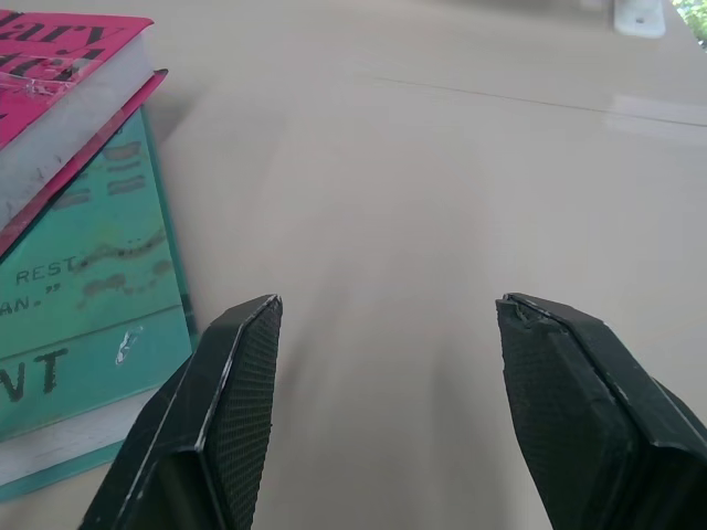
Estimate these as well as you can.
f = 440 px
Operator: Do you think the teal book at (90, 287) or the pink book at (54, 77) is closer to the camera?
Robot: the teal book
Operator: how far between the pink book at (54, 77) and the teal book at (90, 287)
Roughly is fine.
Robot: 108 mm
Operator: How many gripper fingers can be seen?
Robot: Two
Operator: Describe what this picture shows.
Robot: Two black gripper fingers reach over a pale, smooth surface, with a pink book lying on top of a teal one at the left edge.
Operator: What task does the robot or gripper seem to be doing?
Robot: Possibly picking up or stacking books
